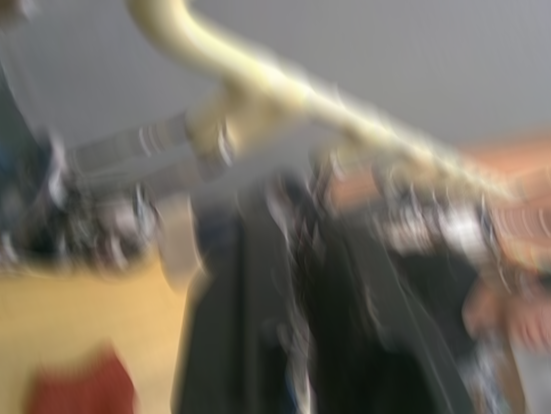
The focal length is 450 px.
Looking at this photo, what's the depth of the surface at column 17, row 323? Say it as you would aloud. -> twelve inches
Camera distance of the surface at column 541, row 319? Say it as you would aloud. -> thirty-nine inches
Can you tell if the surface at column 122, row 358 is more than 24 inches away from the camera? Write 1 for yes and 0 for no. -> 0
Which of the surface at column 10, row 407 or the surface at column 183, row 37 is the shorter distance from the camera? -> the surface at column 183, row 37
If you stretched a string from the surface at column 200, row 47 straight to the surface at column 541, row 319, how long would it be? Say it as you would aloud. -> forty-four inches
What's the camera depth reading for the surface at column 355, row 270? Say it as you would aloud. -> three inches
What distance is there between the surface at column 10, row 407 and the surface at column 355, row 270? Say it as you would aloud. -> twelve inches
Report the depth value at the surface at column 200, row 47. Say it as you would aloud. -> three inches
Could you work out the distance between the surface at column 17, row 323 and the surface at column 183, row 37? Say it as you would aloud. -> twelve inches
